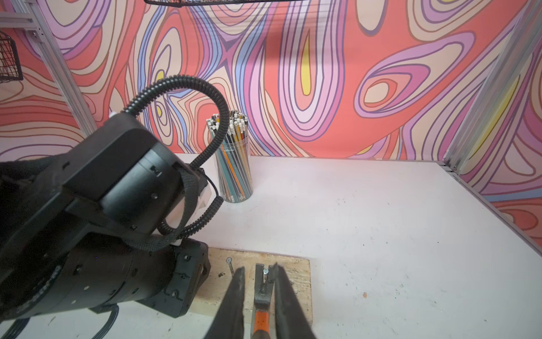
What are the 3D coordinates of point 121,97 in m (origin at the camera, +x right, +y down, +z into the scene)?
(-0.490, -0.219, 0.599)

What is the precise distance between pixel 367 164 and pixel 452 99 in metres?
0.28

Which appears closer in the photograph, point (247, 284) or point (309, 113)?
point (247, 284)

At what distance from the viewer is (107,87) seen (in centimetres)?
58.6

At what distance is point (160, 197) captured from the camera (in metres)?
0.14

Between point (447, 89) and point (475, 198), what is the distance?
274mm

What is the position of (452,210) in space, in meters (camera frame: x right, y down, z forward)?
(0.394, 0.083, 0.437)

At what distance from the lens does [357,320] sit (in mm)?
273

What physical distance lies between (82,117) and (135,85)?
0.23m

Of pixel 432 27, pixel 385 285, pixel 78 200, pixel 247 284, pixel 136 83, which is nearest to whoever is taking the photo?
pixel 78 200

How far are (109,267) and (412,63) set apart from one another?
2.284ft

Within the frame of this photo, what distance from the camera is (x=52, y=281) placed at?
106mm

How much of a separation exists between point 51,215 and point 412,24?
2.262ft

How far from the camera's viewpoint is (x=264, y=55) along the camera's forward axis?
524mm

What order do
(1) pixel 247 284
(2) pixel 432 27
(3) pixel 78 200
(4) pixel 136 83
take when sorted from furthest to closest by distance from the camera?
(4) pixel 136 83 > (2) pixel 432 27 > (1) pixel 247 284 > (3) pixel 78 200

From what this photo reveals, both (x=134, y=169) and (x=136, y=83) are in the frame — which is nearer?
(x=134, y=169)

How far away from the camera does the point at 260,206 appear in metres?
0.45

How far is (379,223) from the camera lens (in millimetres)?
408

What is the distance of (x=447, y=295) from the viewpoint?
30.0 cm

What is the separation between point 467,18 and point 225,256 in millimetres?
713

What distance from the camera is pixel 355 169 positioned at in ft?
1.81

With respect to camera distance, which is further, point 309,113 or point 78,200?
point 309,113

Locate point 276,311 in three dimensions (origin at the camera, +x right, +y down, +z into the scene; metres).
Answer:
(0.002, 0.051, 0.074)
